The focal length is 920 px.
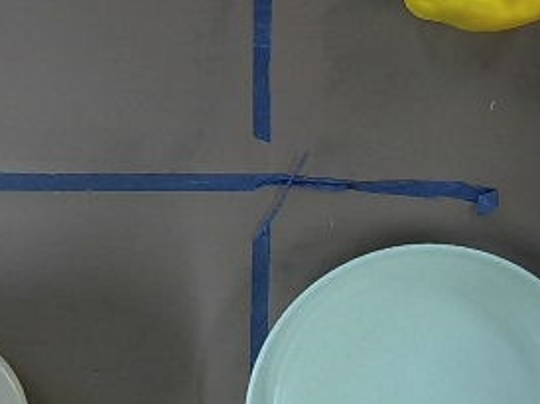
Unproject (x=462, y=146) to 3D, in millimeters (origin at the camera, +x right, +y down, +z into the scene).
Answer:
(108, -31, 522)

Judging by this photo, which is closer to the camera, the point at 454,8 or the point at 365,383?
the point at 454,8

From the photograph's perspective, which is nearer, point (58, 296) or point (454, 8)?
point (454, 8)

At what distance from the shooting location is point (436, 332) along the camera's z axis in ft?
1.713

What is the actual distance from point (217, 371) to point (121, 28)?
0.203m

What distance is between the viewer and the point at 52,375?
526mm

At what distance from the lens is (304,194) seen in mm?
522

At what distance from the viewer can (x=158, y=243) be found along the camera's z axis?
521 mm

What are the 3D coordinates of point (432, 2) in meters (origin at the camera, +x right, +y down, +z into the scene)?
(0.085, -0.104, 0.481)

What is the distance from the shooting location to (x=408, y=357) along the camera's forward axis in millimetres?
523

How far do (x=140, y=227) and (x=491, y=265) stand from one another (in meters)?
0.196

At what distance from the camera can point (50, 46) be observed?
507mm

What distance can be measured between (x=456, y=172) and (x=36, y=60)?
24.5cm

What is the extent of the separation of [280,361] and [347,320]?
0.044 meters

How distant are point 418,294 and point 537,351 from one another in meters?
0.074

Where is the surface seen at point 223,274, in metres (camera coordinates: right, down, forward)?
(-0.027, 0.042, 0.525)

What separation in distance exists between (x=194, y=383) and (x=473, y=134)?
0.700ft

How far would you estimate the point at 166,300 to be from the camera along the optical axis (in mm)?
525

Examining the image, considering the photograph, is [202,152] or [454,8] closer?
[454,8]

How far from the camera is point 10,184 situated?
0.514 m

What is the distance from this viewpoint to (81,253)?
520 mm
